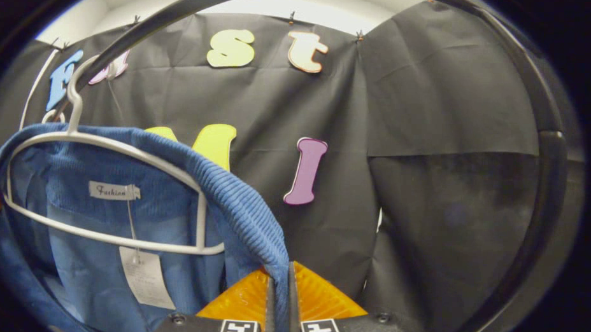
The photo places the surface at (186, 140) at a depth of 62 centimetres.
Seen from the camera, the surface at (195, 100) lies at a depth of 63 centimetres.
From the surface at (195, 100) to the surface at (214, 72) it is 15 centimetres.
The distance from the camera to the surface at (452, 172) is 46 centimetres.
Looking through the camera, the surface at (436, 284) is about 42 centimetres away.
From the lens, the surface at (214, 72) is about 66 centimetres away.
